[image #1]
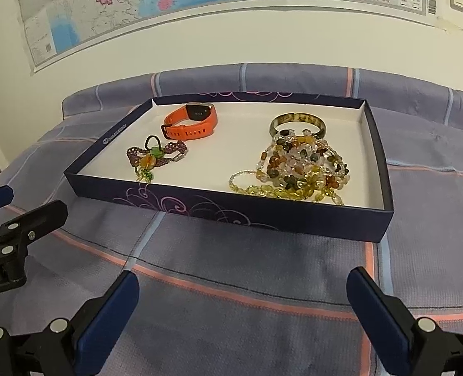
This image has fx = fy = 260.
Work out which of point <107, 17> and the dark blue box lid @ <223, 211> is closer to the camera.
The dark blue box lid @ <223, 211>

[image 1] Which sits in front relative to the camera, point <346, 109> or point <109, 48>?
Point <346, 109>

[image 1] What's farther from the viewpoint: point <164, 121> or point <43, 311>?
Point <164, 121>

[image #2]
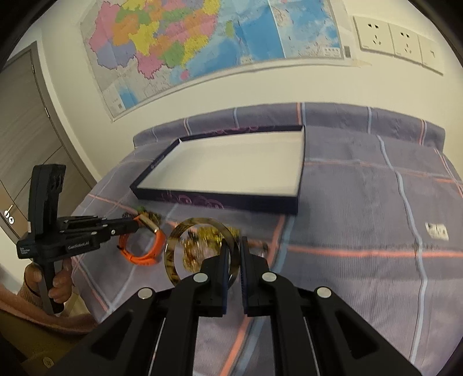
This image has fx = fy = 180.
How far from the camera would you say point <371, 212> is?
About 15.9 centimetres

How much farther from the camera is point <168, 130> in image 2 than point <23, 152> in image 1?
16.4 centimetres

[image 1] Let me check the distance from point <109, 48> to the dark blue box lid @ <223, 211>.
About 46.9 centimetres

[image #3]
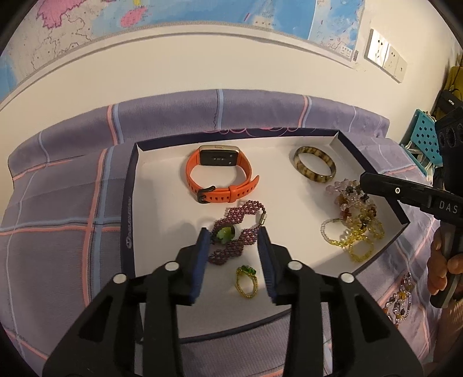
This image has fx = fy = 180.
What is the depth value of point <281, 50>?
About 22.0 centimetres

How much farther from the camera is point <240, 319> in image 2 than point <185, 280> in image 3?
5.7 centimetres

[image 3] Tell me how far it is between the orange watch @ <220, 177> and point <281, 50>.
About 23.6 centimetres

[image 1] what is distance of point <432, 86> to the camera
About 27.5 centimetres

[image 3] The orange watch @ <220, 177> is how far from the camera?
About 18.5 centimetres

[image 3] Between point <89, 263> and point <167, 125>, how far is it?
About 21.3 centimetres

